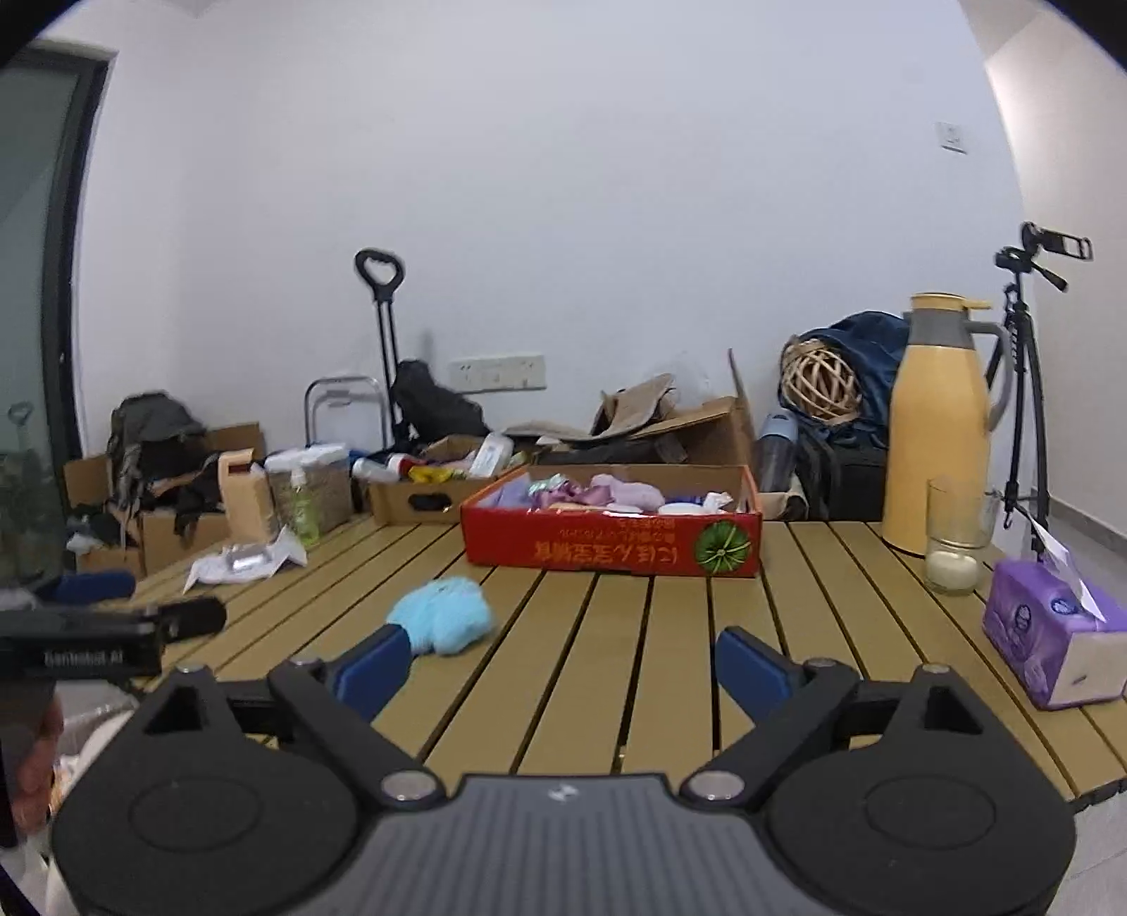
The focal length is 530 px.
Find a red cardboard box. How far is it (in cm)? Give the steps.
Location: (647, 545)
Edge pixels: (461, 518), (761, 521)
Apparent size = √((761 - 461)² + (521 - 518)²) = 300 px
True size ≈ 32.2 cm
Distance = focal length × true size / apparent size = 530 × 32.2 / 300 = 56.9 cm
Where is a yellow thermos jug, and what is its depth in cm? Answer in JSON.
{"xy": [941, 415], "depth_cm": 47.0}
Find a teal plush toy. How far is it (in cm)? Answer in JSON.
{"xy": [444, 615], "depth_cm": 40.3}
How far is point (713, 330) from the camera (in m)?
1.168
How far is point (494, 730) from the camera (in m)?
0.320
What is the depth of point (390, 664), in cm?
11.5
